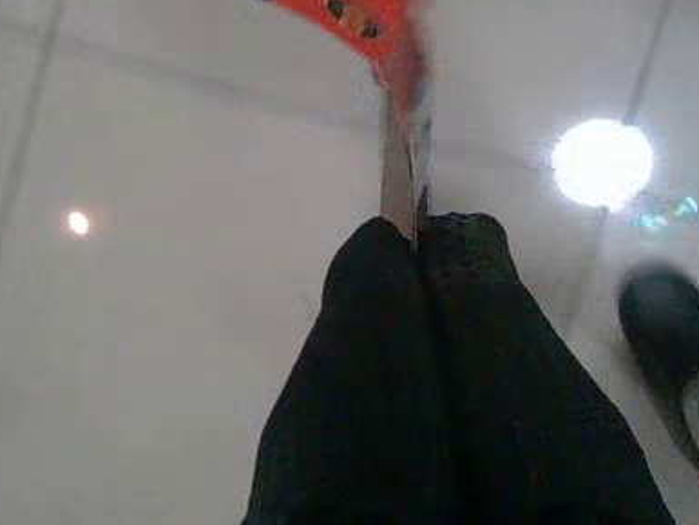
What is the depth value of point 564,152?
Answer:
~603 millimetres
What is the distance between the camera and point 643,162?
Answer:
~588 millimetres
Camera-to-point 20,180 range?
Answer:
~731 millimetres
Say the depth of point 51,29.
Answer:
~703 millimetres
